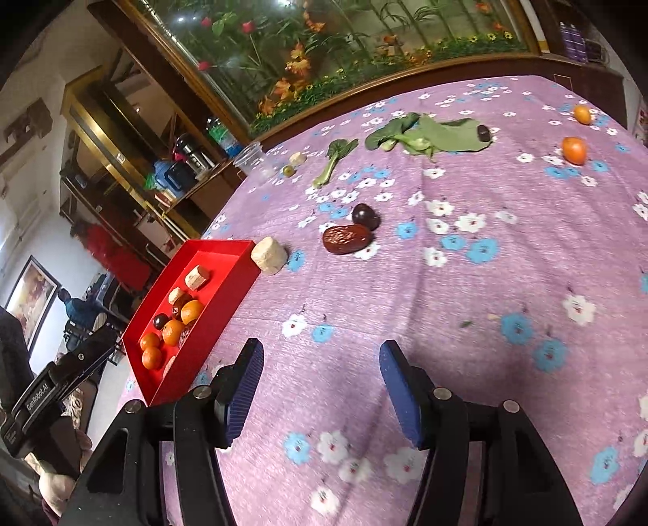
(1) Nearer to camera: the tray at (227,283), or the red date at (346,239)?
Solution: The red date.
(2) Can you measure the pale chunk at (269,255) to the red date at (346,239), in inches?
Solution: ~3.6 in.
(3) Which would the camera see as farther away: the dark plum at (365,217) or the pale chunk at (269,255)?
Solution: The pale chunk.
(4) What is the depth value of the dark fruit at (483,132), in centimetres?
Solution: ~22.1 cm.
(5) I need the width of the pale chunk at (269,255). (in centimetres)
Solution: ~3.4 cm.
